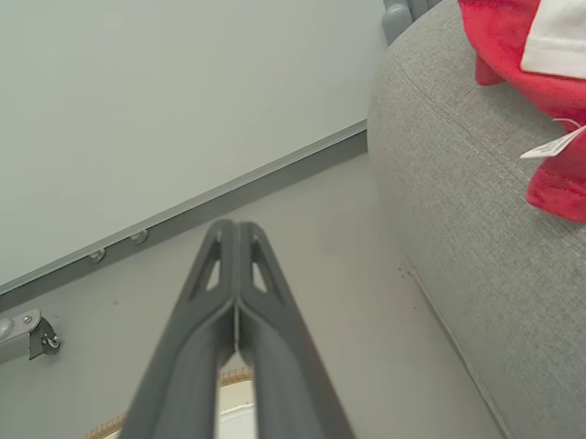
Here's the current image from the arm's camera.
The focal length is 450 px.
### How far from the camera would you say the point at [197, 68] is? Reply in plain English.
The picture puts the point at [197, 68] at a depth of 64.4 cm.

### Which of the two, the point at [463, 140] or the point at [569, 206], is further from the camera? Reply in plain English.
Between the point at [463, 140] and the point at [569, 206], the object deeper in the scene is the point at [463, 140].

### Now determine: the point at [25, 233] or the point at [23, 55], which is farther from the camera? Reply in plain English.
Out of the point at [25, 233] and the point at [23, 55], the one further from the camera is the point at [25, 233].

### Are the camera and the point at [313, 291] separated by more than 100 cm?
no

### How far back from the lens is the point at [484, 334]? Reply in plain English.
The camera's distance to the point at [484, 334] comes out to 29.9 cm.

